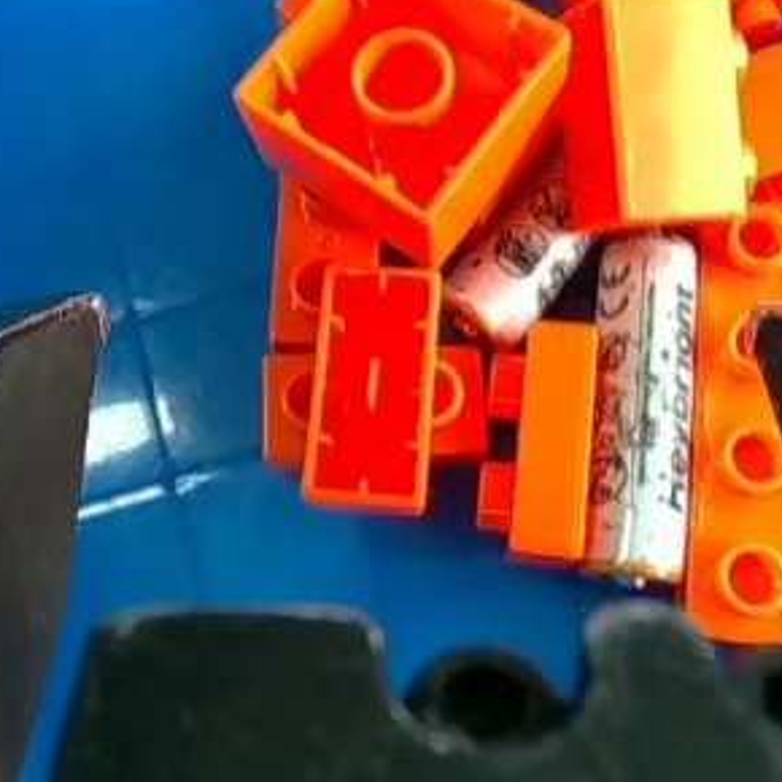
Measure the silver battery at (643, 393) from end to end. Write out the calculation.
True size ≈ 4.6 cm
Opposite edges: (636, 581), (650, 233)
Apparent size = sqrt((650 - 636)^2 + (581 - 233)^2) = 348 px
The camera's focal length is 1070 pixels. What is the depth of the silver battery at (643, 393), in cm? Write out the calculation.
Distance = focal length * true size / apparent size = 1070 * 4.6 / 348 = 14.1 cm
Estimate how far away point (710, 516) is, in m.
0.136
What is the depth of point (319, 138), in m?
0.137
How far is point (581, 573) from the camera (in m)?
0.139
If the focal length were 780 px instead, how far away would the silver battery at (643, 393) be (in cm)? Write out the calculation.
Distance = focal length * true size / apparent size = 780 * 4.6 / 348 = 10.3 cm
